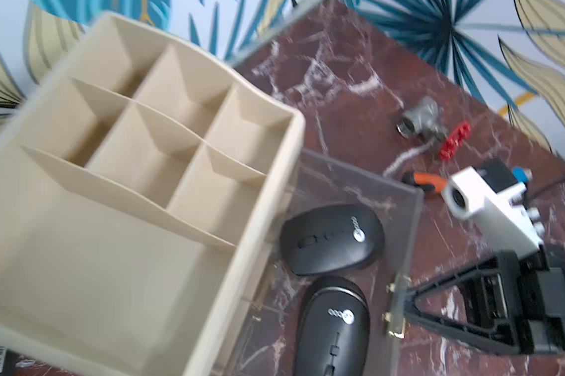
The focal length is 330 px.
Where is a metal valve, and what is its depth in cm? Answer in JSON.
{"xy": [422, 117], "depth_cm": 54.7}
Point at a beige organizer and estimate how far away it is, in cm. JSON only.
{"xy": [102, 255], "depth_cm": 23.0}
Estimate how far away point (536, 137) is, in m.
0.64
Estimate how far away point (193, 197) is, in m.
0.23
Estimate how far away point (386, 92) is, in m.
0.61
